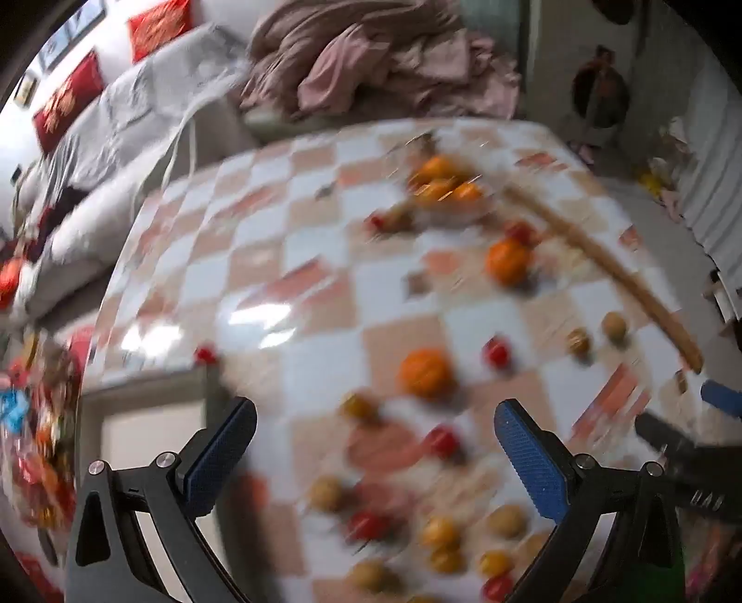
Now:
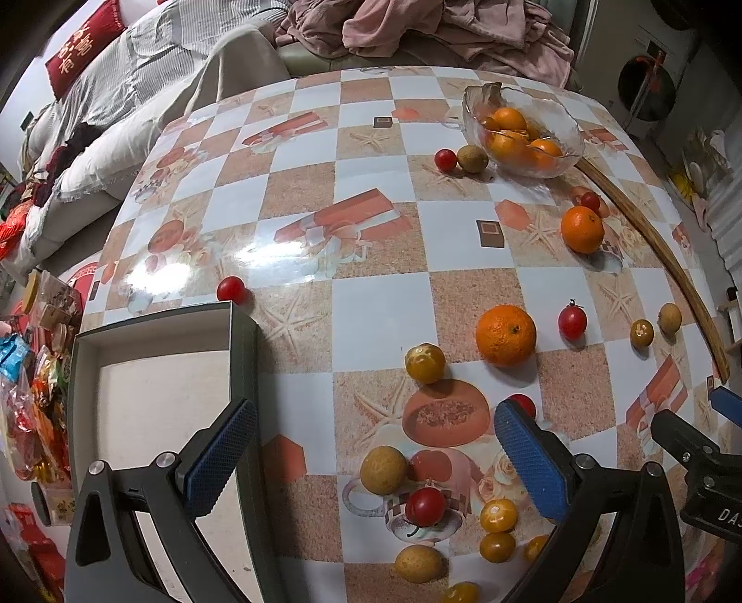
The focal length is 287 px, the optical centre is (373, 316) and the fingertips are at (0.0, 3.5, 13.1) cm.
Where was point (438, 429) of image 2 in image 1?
[375, 459]
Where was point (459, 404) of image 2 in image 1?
[392, 437]
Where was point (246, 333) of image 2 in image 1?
[219, 390]
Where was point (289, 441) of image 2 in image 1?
[254, 478]
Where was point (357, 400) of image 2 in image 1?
[307, 440]
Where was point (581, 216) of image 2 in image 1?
[505, 251]
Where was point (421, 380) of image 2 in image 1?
[353, 419]
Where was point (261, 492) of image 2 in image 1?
[234, 520]
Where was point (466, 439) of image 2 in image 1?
[402, 466]
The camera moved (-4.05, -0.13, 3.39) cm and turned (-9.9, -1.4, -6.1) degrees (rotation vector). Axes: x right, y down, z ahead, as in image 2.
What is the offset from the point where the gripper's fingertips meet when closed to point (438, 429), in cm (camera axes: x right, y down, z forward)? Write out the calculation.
In image 1: (375, 459)
Lens distortion: too large to triangulate
Depth by eye ≈ 15.6 cm
Right of the camera ≈ 3.8 cm
Down from the camera ≈ 6.6 cm
From the fingertips = (right, down, depth) − fingertips = (3.8, 6.6, 15.6) − (0.0, 3.5, 13.1) = (3.8, 3.1, 2.5) cm
Is that point where the fingertips would close? no
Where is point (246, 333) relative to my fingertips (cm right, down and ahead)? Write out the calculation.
In image 1: (219, 390)
Lens distortion: too large to triangulate
Depth by eye ≈ 16.3 cm
Right of the camera ≈ -7.8 cm
Down from the camera ≈ 1.0 cm
From the fingertips = (right, down, depth) − fingertips = (-7.8, 1.0, 16.3) − (0.0, 3.5, 13.1) = (-7.8, -2.5, 3.2) cm
Is that point where the fingertips would close? no
